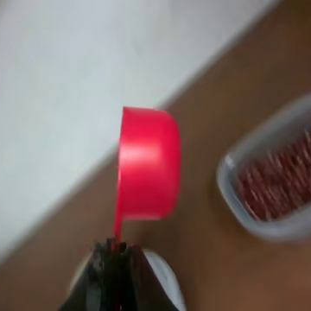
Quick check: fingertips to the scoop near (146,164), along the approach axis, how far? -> ~1.5 centimeters
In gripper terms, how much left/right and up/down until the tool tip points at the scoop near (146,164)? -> Right: 0.8 centimeters, up: 2.8 centimeters
